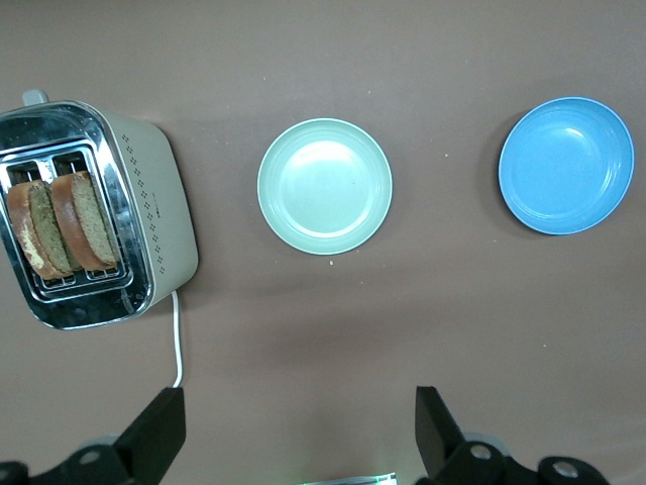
Seen through the front of a slide of this image, which side holds the blue plate at pixel (x=566, y=166), right or left?
right
To hide the toaster at pixel (x=163, y=208), which half of the photo should you cover, the right or left?
left
Stitching this image onto the right end of a panorama, would the blue plate at pixel (x=566, y=166) sit nearer the stitch line than the far edge?
no
Hit the toaster at pixel (x=163, y=208) from its right side, as seen in the image: would it move toward the picture's middle?
no
